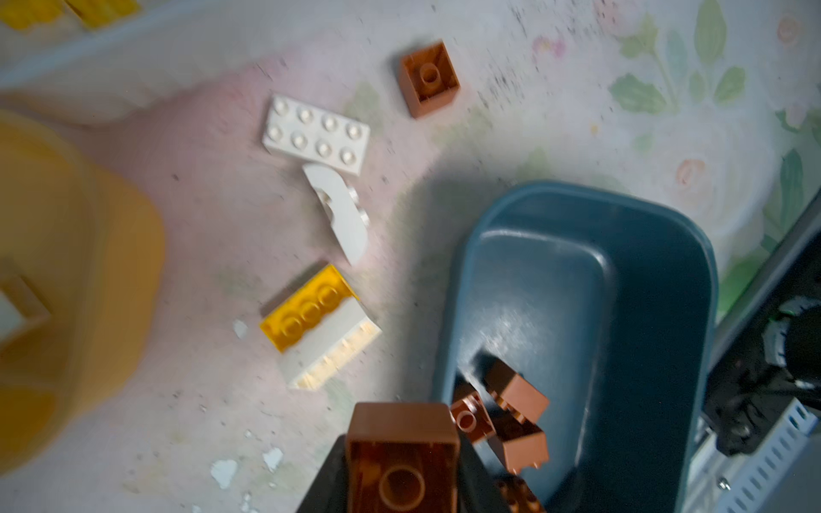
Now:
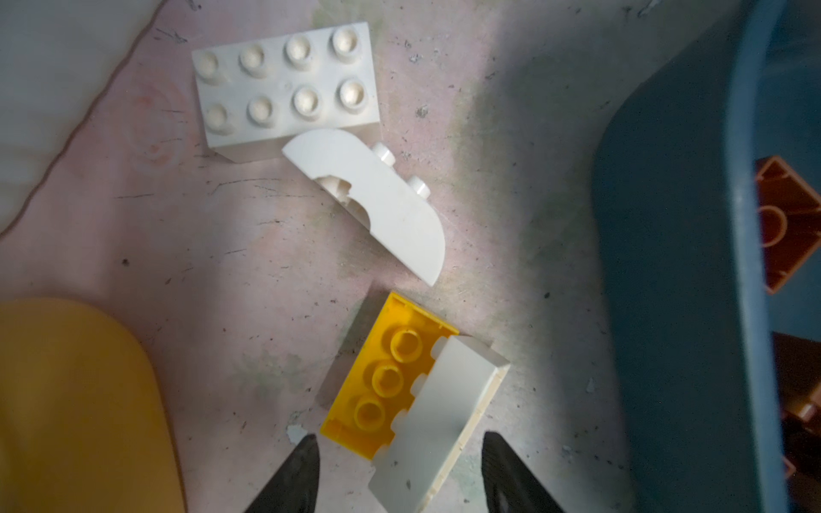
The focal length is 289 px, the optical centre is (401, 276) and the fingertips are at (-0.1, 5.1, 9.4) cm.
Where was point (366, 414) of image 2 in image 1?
[290, 326]
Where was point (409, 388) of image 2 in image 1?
[319, 320]
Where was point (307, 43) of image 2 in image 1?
[335, 121]
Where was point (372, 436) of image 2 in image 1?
[288, 340]
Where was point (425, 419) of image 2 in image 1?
[322, 335]
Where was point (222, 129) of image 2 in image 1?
[274, 138]
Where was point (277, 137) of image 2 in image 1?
[302, 157]
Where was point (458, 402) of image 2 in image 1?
[342, 331]
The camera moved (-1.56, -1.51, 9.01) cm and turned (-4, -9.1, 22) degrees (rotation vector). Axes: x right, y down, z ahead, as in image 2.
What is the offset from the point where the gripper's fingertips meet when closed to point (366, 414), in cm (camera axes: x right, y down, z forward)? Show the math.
Same point in image 1: (290, 326)
Lens distortion: small
With the camera's turn undone = (290, 326) rotated by (4, 9.1, -22) degrees = (361, 332)
Shift in y = 332 - 414 = -82 px
Pixels from centre = 332 - 276 = 56 px
Depth = (focal length * move down - pixels from centre * move ahead) / shift = (289 * (-1.51) - 56 * 9.01) / (-82) = (-436.39 - 504.56) / (-82) = -940.95 / (-82) = 11.5 cm
Right of the camera: about -1.4 cm
Down from the camera: about 5.1 cm
From the fingertips = (right, down, depth) - fingertips = (-1.4, 5.1, 11.5) - (-0.1, 5.1, 9.4) = (-1.3, 0.0, 2.1) cm
Between the fingers? no
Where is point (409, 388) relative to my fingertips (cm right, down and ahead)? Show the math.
Same point in image 1: (319, 320)
Lens distortion: small
With the camera's turn undone = (319, 320) rotated by (4, 9.1, -22) degrees = (384, 317)
Shift in y = 317 - 388 = -71 px
Pixels from centre = 317 - 276 = 41 px
Depth = (focal length * move down - pixels from centre * move ahead) / shift = (289 * (-1.51) - 41 * 9.01) / (-71) = (-436.39 - 369.41) / (-71) = -805.8 / (-71) = 11.3 cm
Right of the camera: about 0.3 cm
Down from the camera: about 4.1 cm
From the fingertips = (right, down, depth) - fingertips = (0.3, 4.1, 11.3) - (-0.1, 5.1, 9.4) = (0.4, -1.0, 1.9) cm
Between the fingers? no
